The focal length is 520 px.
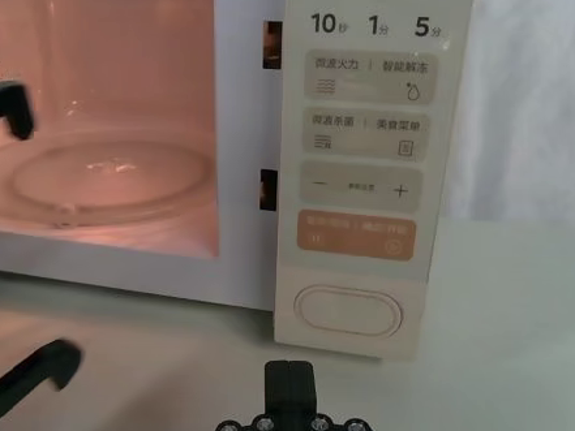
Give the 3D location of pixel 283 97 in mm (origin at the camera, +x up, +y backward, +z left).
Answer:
(56, -240, 2)

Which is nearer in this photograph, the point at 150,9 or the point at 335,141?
the point at 335,141

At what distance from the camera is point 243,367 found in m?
0.300

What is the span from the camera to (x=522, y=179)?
0.558 meters

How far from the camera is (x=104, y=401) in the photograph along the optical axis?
0.884 ft

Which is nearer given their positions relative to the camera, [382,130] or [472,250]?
[382,130]

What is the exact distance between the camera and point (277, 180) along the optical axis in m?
0.270

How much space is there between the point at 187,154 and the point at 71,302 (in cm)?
20.0

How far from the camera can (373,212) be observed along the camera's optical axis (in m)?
0.255

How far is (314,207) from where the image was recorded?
0.853 feet

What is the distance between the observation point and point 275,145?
256mm

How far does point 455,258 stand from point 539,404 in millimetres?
162

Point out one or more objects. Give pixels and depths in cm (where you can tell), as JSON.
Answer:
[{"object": "glass turntable", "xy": [108, 175]}, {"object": "wide cream button", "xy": [348, 309], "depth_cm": 28.1}]

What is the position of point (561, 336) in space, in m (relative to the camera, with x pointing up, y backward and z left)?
(-0.079, -0.344, -0.178)

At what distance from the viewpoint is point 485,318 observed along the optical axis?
14.07 inches

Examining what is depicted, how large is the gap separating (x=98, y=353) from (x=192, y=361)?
2.23 inches

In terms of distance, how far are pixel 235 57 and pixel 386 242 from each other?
117 mm

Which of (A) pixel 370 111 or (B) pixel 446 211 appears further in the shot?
(B) pixel 446 211
